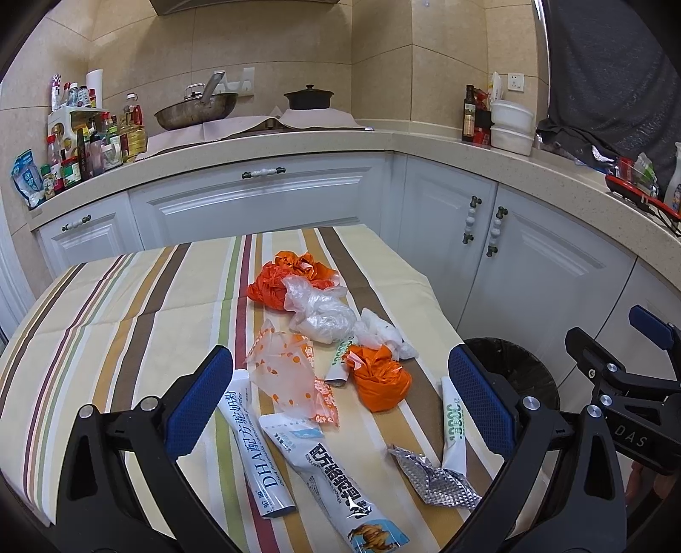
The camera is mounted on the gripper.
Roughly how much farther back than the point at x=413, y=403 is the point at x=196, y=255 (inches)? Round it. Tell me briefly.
Looks like 9 inches.
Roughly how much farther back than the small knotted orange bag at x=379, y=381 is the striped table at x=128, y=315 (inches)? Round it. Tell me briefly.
Looks like 4 inches.
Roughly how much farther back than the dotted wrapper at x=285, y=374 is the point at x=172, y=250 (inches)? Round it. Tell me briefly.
Looks like 10 inches.
